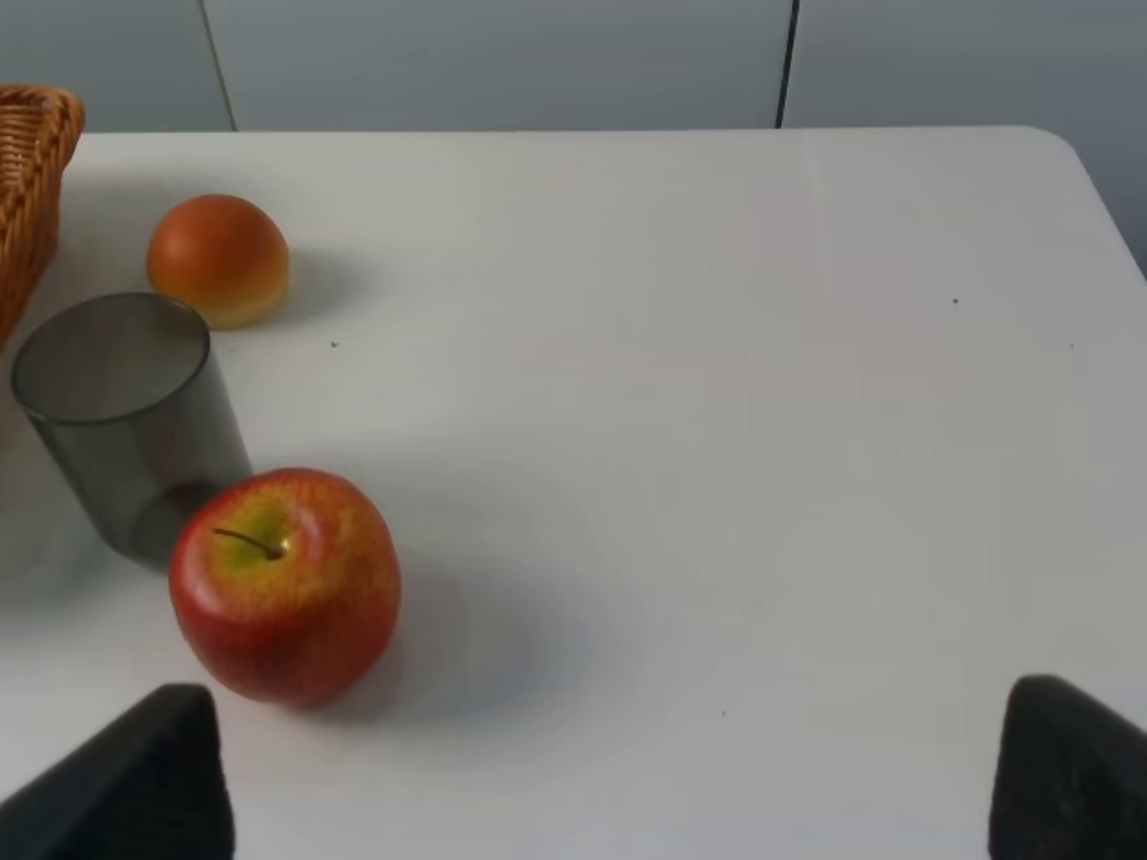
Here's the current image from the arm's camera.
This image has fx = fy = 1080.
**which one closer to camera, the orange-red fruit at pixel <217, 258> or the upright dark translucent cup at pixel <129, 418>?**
The upright dark translucent cup.

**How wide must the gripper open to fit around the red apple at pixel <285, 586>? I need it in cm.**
7.3 cm wide.

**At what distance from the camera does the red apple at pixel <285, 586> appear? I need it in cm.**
Roughly 35.9 cm.

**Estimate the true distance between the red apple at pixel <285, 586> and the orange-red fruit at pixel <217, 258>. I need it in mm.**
220 mm or so.

